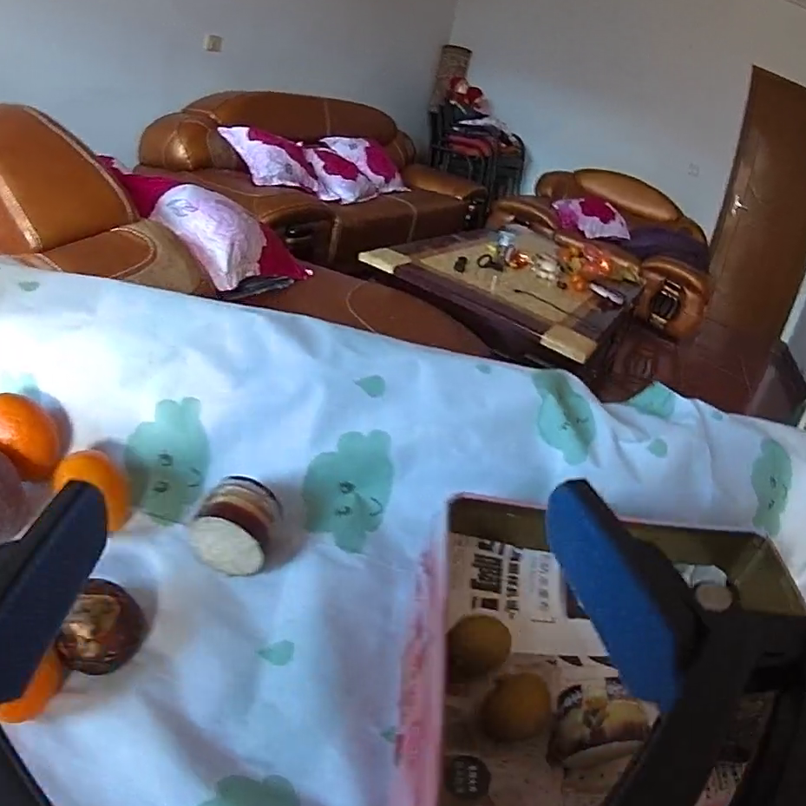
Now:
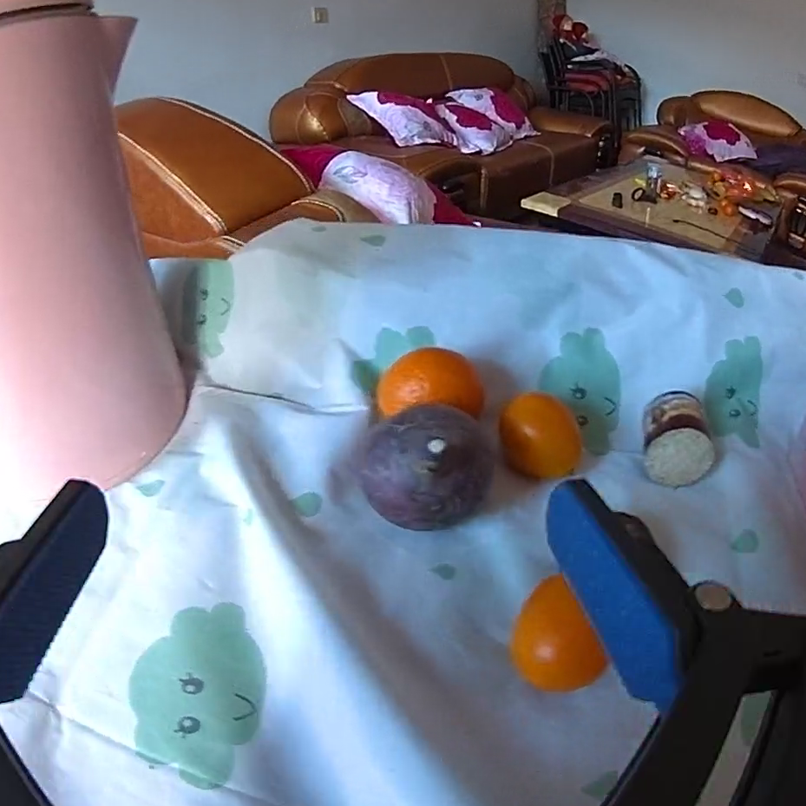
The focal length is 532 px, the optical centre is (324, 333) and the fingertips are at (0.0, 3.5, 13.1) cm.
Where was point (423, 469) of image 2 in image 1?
out of view
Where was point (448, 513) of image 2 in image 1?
out of view
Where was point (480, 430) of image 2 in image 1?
[22, 475]
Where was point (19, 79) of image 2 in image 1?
out of view
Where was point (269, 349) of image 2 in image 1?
out of view
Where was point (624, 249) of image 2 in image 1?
[254, 322]
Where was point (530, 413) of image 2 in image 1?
[73, 469]
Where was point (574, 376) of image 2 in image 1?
[163, 442]
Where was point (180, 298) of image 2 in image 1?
out of view
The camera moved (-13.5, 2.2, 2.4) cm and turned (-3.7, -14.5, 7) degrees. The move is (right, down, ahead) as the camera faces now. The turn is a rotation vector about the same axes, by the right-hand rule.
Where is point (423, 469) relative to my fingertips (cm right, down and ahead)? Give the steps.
Match in image 1: out of view, so can't triangulate
Depth by eye: about 17.4 cm
Right of the camera: about 3.4 cm
Down from the camera: about 4.6 cm
Offset = (right, down, depth) - fingertips = (3.4, 4.6, 17.4) - (0.0, 3.5, 13.1) = (3.4, 1.1, 4.3) cm
Between the fingers? no
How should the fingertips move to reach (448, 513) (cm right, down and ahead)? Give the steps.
Match in image 1: out of view, so can't triangulate
Depth by eye: about 17.9 cm
Right of the camera: about 4.4 cm
Down from the camera: about 6.4 cm
Offset = (right, down, depth) - fingertips = (4.4, 6.4, 17.9) - (0.0, 3.5, 13.1) = (4.4, 2.9, 4.8) cm
Between the fingers? no
